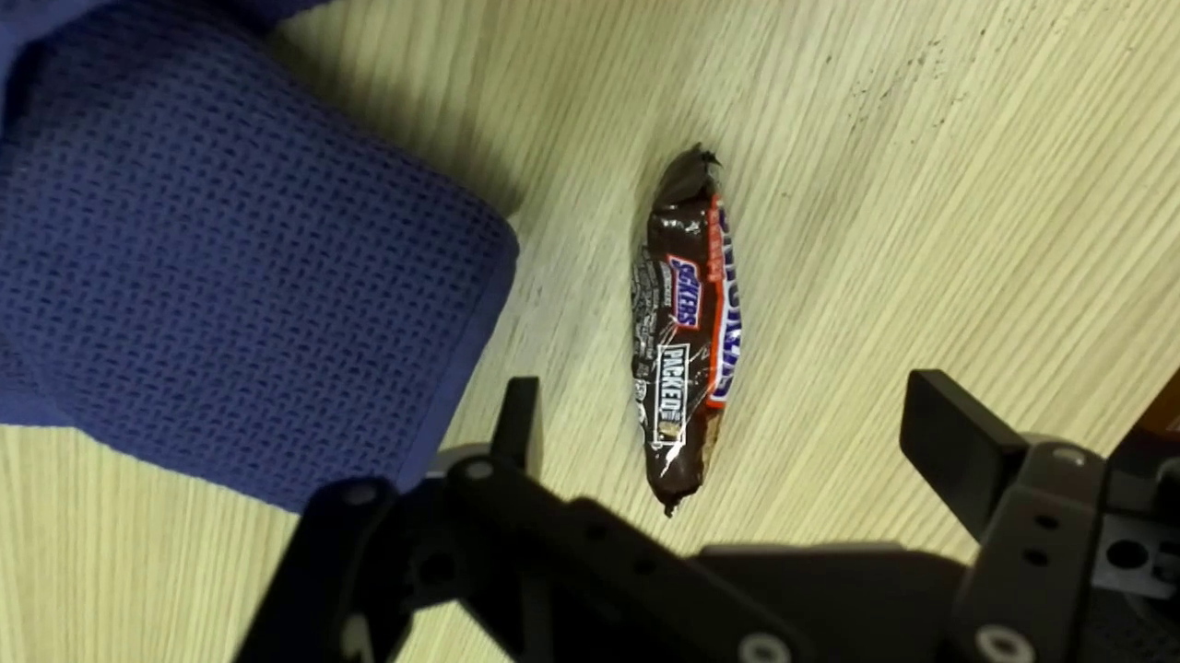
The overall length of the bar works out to 12 cm.
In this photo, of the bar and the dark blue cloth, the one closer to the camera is the dark blue cloth.
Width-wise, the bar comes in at 3 cm.
